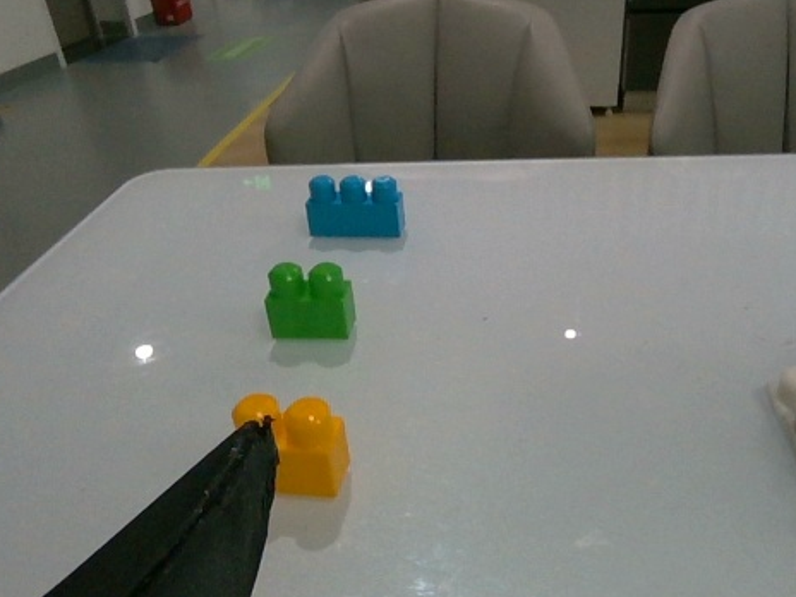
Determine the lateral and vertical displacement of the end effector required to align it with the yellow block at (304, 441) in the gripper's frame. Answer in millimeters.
105 millimetres to the left and 215 millimetres down
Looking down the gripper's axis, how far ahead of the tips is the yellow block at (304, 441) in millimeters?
~214 millimetres
